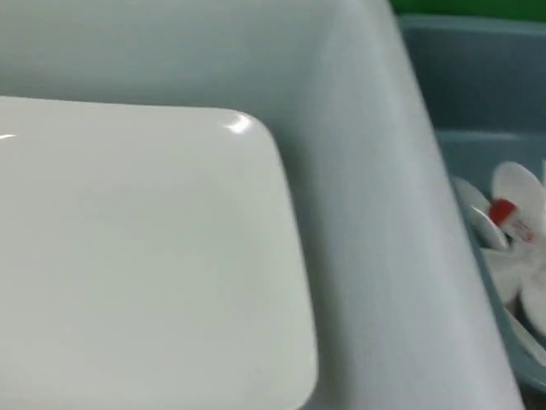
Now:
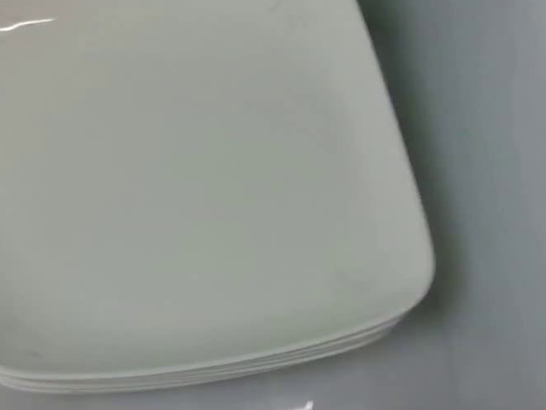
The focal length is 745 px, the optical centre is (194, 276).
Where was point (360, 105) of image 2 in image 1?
[274, 225]
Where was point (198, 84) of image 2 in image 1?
[141, 198]
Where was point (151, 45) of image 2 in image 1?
[103, 163]
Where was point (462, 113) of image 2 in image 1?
[357, 237]
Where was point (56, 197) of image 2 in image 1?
[10, 282]
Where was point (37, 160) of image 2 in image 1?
out of view
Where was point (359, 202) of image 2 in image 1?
[269, 303]
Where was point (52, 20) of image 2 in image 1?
[21, 137]
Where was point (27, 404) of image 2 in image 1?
out of view
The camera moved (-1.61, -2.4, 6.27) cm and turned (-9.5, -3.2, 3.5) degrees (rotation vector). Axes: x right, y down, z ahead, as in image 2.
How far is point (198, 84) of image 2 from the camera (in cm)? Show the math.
Match in image 1: (141, 198)
Lens distortion: small
With the camera's turn undone = (141, 198) rotated by (9.5, 3.2, -3.5) degrees = (173, 72)
Disparity in x = 173 - 198 = -25 px
Pixels from centre = 173 - 194 = -21 px
Depth = (focal length * move right - pixels from centre * move ahead) / disparity = (745 * (-1.61) - (-21) * 6.27) / (-25) = (-1199.45 - (-131.67)) / (-25) = -1067.78 / (-25) = 42.7 cm
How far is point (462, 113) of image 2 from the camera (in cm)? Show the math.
Match in image 1: (357, 237)
Lens distortion: small
With the camera's turn undone = (357, 237) rotated by (9.5, 3.2, -3.5) degrees = (399, 98)
Disparity in x = 399 - 462 = -63 px
Pixels from centre = 399 - 194 = 205 px
Depth = (focal length * move right - pixels from centre * move ahead) / disparity = (745 * (-1.61) - 205 * 6.27) / (-63) = (-1199.45 - 1285.35) / (-63) = -2484.8 / (-63) = 39.4 cm
